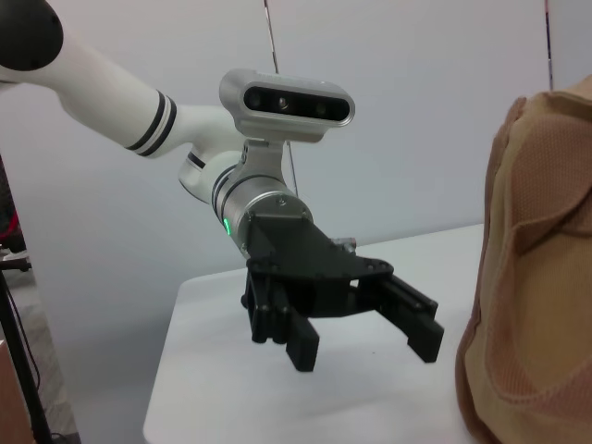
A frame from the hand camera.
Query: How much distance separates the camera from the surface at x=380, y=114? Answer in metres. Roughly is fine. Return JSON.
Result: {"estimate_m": 0.82}
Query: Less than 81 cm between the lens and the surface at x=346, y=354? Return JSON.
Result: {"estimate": true}
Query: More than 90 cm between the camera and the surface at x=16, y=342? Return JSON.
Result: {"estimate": true}
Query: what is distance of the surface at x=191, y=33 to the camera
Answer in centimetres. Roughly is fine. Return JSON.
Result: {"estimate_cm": 77}
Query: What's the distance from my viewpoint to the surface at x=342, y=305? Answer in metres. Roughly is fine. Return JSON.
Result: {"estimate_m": 0.34}
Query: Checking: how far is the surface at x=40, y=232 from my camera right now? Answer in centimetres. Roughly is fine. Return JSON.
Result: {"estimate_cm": 81}
